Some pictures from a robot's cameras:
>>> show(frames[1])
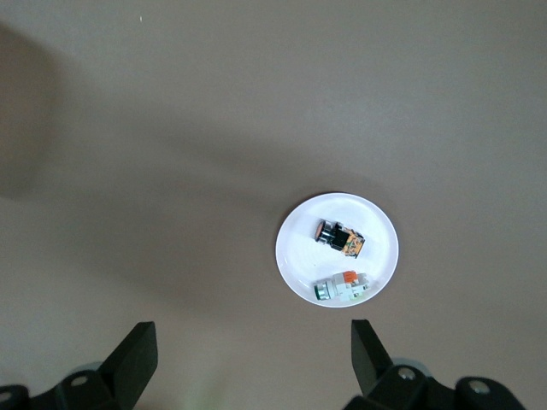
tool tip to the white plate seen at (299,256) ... 36.1 centimeters
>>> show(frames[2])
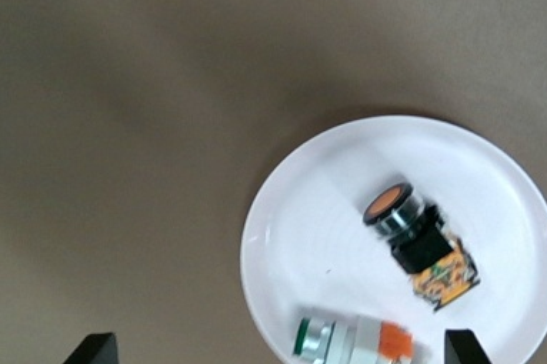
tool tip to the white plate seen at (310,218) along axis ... 17.0 centimeters
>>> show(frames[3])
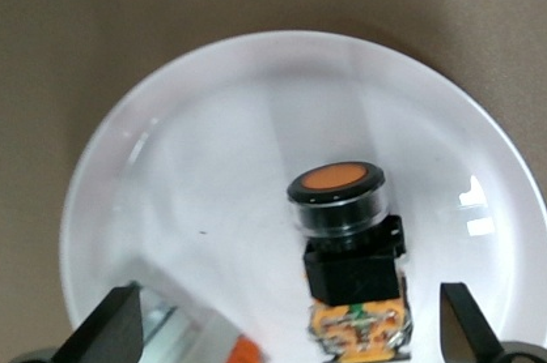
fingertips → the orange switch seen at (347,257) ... 2.2 centimeters
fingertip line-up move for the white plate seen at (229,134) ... 2.5 centimeters left, then 4.6 centimeters up
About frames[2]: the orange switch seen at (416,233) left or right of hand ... right
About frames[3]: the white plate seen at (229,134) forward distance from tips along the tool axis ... 3.6 centimeters
